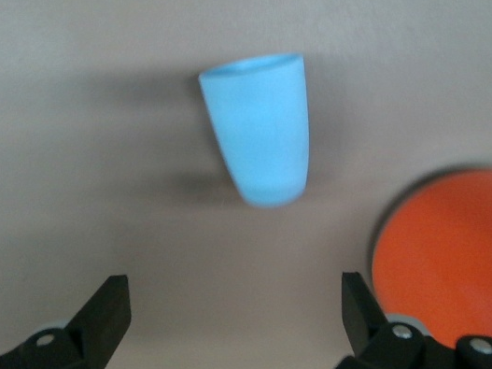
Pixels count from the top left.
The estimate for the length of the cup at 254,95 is 121 mm.
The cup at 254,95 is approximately 69 mm in width.
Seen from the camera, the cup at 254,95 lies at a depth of 243 mm.
